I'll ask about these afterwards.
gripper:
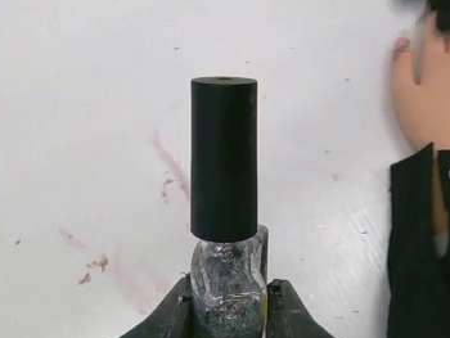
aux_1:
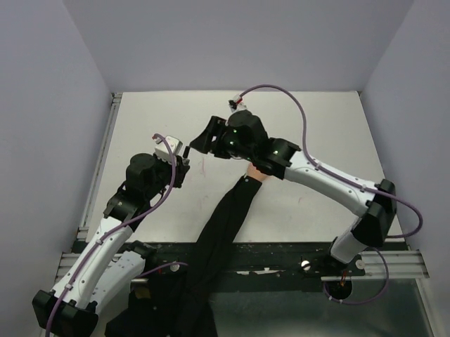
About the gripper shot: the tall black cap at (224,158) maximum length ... 1.4 inches
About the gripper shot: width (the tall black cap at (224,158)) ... 0.6 inches
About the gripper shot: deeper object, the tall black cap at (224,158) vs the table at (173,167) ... The table
